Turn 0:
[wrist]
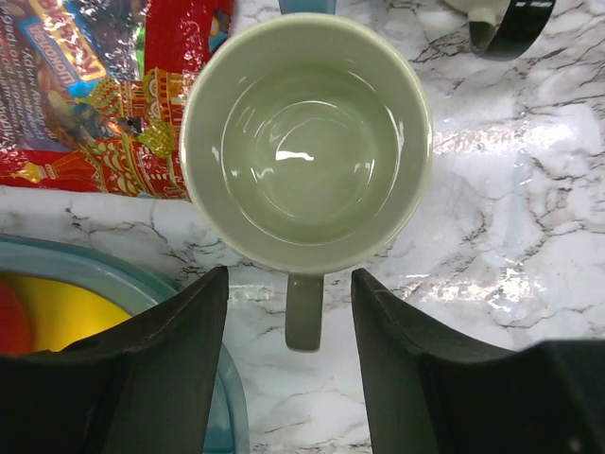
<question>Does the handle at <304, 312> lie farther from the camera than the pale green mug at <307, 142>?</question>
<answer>no</answer>
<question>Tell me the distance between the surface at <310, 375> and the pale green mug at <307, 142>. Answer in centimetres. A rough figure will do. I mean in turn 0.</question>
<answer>14 cm</answer>
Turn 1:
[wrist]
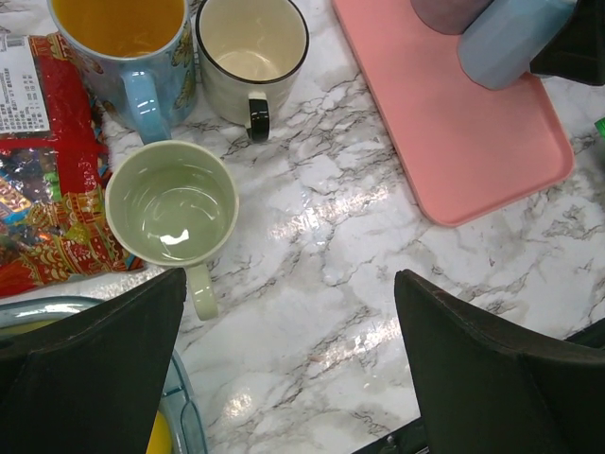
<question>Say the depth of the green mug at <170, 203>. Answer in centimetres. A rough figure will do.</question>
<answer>33 cm</answer>
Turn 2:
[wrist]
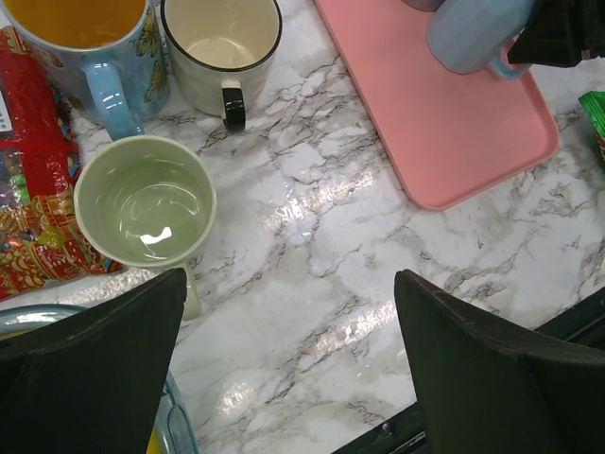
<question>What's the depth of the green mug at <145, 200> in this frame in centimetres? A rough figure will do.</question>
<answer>32 cm</answer>
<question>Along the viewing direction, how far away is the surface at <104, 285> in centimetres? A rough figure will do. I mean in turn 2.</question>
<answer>30 cm</answer>
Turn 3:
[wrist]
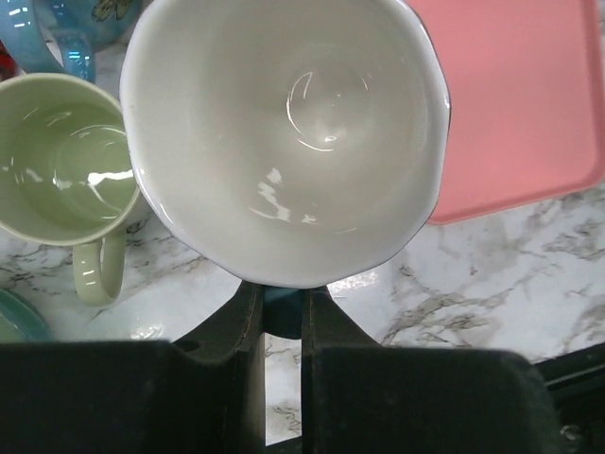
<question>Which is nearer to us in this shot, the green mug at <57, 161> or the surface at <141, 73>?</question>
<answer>the surface at <141, 73></answer>
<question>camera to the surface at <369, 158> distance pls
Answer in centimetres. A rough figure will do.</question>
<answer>12 cm</answer>
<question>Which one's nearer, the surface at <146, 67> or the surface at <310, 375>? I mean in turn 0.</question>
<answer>the surface at <146, 67></answer>
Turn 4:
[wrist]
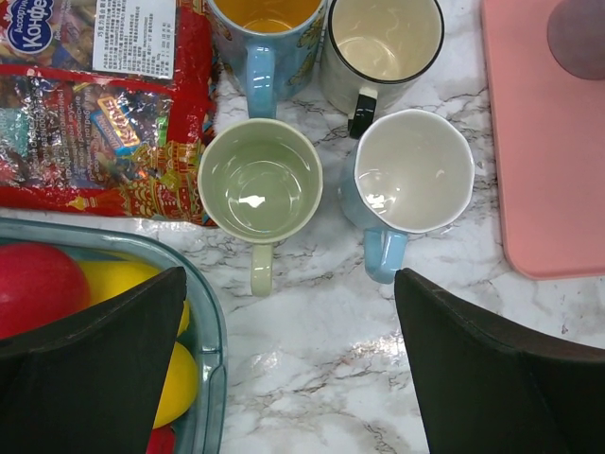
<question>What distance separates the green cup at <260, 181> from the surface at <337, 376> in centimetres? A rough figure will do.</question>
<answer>20 cm</answer>
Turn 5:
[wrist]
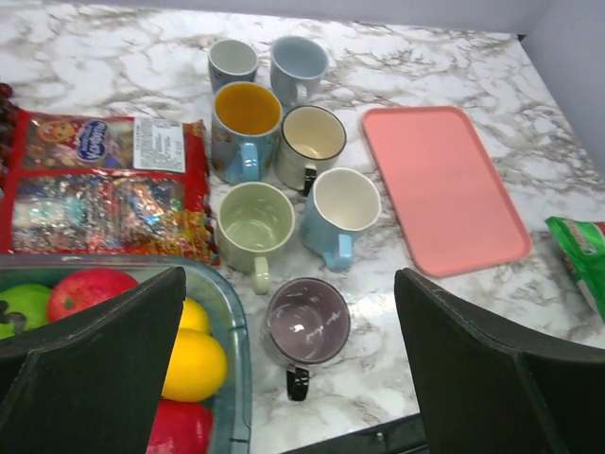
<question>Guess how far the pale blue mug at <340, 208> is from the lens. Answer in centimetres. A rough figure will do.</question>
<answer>45 cm</answer>
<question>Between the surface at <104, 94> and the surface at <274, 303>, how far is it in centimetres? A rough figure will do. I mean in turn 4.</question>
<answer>23 cm</answer>
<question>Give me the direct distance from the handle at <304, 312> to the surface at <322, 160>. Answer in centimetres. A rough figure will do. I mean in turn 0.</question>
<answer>10 cm</answer>
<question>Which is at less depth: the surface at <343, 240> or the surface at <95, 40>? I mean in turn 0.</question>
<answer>the surface at <343, 240></answer>
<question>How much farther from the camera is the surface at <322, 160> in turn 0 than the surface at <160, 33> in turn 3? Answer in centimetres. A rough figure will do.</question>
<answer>12 cm</answer>
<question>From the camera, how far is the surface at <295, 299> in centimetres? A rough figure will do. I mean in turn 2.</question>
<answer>34 cm</answer>
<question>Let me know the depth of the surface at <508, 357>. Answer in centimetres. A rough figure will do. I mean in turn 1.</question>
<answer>7 cm</answer>
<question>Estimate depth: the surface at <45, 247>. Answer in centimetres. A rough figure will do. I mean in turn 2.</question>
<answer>27 cm</answer>
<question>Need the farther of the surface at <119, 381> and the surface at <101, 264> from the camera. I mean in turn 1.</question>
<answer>the surface at <101, 264></answer>
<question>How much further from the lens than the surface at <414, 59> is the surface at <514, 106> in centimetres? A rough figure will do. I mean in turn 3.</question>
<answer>25 cm</answer>
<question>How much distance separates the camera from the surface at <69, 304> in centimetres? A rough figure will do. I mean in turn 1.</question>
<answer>23 cm</answer>
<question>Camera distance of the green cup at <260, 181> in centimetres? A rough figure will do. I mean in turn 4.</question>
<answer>34 cm</answer>
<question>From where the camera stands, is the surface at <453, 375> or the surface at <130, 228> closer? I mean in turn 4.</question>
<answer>the surface at <453, 375></answer>
